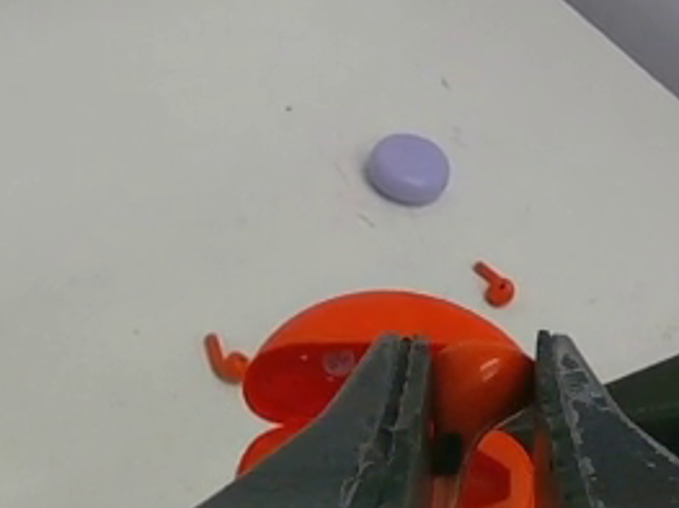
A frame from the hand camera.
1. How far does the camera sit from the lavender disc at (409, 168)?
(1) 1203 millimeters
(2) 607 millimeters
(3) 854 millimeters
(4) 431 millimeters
(2) 607 millimeters
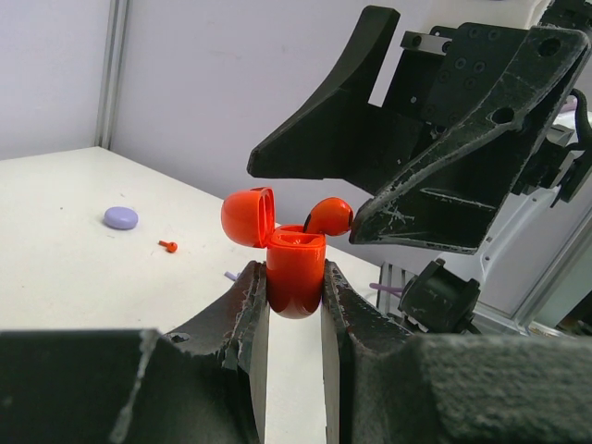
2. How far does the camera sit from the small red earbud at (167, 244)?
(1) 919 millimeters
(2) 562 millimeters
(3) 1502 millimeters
(2) 562 millimeters
